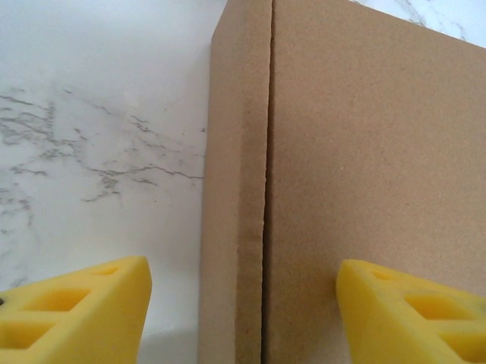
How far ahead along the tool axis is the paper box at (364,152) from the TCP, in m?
0.027 m.
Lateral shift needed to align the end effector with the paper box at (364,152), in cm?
Right by 4.1 cm.
